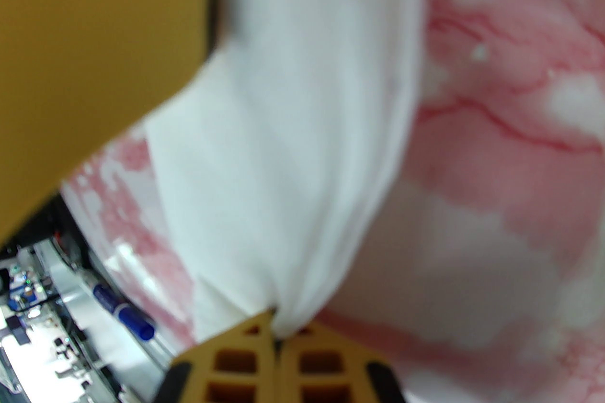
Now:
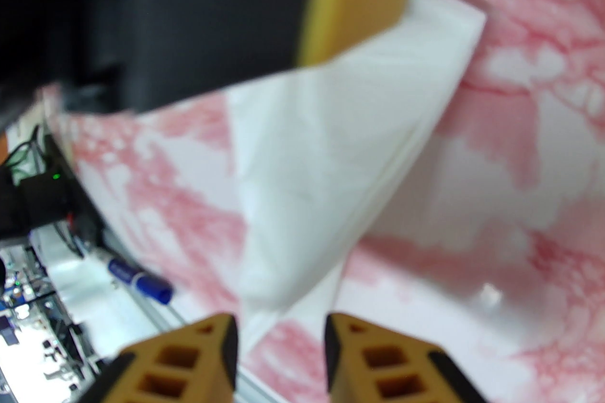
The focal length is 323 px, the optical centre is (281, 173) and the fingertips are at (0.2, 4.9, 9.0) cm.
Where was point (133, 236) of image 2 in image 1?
[113, 265]
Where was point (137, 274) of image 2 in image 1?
[120, 305]
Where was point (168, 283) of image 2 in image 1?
[150, 317]
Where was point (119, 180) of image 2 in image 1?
[93, 207]
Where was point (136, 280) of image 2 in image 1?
[119, 312]
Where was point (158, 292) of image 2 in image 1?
[139, 327]
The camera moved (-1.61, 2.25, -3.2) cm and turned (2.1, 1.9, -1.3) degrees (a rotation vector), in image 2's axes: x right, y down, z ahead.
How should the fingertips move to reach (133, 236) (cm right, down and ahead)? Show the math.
Match in image 1: (113, 265)
Lens distortion: too large to triangulate
Depth by eye ≈ 23.1 cm
Right of the camera ≈ -11.7 cm
Down from the camera ≈ 5.0 cm
Offset = (right, down, depth) - fingertips = (-11.7, 5.0, 23.1) - (0.2, 4.9, 9.0) = (-11.9, 0.1, 14.1) cm
Between the fingers? no
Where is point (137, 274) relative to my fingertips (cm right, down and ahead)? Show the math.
Match in image 1: (120, 305)
Lens distortion: too large to triangulate
Depth by eye ≈ 22.3 cm
Right of the camera ≈ -11.3 cm
Down from the camera ≈ 8.0 cm
Offset = (right, down, depth) - fingertips = (-11.3, 8.0, 22.3) - (0.2, 4.9, 9.0) = (-11.5, 3.1, 13.3) cm
Between the fingers? no
